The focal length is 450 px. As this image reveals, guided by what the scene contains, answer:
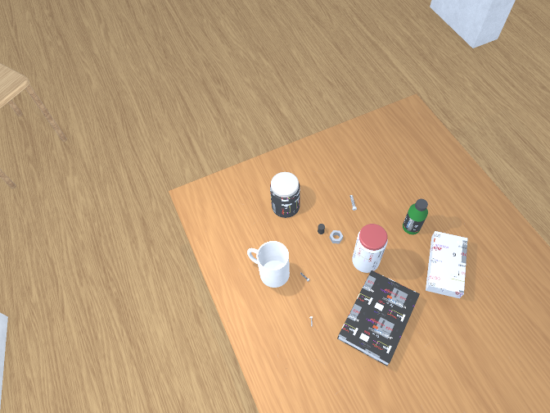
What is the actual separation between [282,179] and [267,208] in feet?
0.439

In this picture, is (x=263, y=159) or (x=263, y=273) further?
(x=263, y=159)

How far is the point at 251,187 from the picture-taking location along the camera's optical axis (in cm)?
134.7

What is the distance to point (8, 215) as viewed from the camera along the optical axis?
240.4 centimetres

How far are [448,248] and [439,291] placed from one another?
118 millimetres

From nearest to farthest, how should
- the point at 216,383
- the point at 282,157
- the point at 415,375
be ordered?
the point at 415,375
the point at 282,157
the point at 216,383

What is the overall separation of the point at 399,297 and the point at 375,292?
6.2 cm

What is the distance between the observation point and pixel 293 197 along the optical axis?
1.201 meters

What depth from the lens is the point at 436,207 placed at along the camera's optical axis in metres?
1.283

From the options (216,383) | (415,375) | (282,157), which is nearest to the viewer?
(415,375)

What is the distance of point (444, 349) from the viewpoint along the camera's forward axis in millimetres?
1081

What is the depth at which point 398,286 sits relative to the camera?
1137 millimetres

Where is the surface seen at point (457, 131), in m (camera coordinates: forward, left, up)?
(2.561, -1.055, 0.432)

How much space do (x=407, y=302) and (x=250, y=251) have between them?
1.352 feet

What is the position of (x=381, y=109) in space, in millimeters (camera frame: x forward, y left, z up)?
(1483, -355, 322)

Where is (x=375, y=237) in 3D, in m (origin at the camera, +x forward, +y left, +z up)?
(1.077, -0.242, -0.074)

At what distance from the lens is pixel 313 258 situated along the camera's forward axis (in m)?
1.219

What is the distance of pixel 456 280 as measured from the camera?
1.130m

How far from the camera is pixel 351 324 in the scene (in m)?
1.093

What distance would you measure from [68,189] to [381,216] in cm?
186.6

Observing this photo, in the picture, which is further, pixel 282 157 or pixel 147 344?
pixel 147 344

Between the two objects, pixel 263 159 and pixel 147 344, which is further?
pixel 147 344

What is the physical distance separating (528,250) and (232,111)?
6.263 ft
